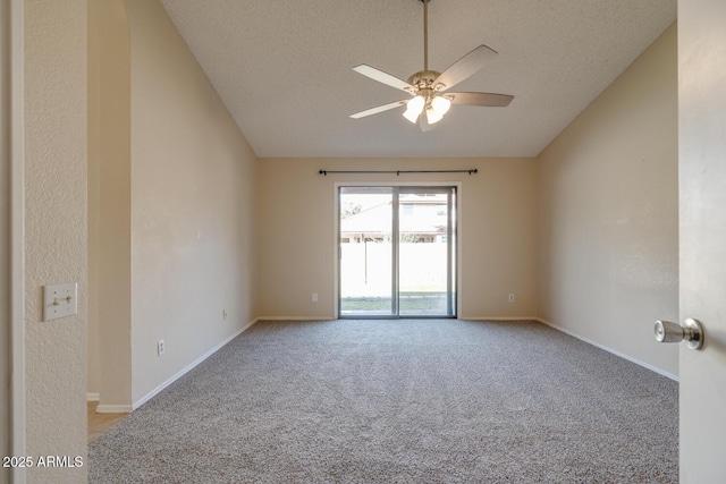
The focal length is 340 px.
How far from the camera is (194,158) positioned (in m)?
3.04

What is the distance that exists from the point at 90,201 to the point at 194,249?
870 mm

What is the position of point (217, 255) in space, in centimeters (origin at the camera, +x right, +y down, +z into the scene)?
(-149, 14, 353)

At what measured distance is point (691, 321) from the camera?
67cm

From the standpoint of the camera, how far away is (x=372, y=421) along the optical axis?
2.07 meters

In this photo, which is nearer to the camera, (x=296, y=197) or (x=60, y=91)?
(x=60, y=91)

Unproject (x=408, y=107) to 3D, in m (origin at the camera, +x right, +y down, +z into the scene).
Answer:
(0.31, -0.91, 2.32)

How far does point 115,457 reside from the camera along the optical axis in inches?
68.0

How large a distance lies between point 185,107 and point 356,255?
2.94 meters

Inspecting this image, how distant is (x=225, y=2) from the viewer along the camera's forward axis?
256 centimetres

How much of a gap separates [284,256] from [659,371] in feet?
13.9

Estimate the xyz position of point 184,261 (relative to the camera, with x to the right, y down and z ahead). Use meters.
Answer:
(-1.48, 0.16, 2.86)

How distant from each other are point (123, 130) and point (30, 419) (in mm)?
1920

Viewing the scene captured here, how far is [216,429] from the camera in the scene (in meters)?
1.99

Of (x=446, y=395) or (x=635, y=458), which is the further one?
(x=446, y=395)

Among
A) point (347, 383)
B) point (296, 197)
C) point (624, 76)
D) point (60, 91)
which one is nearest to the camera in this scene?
point (60, 91)

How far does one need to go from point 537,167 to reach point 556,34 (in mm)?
2348

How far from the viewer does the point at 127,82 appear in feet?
7.24

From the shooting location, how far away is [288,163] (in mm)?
4957

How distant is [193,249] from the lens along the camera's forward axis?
9.90 ft

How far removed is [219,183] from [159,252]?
128cm

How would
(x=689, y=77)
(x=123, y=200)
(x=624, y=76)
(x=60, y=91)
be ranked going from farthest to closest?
(x=624, y=76)
(x=123, y=200)
(x=60, y=91)
(x=689, y=77)
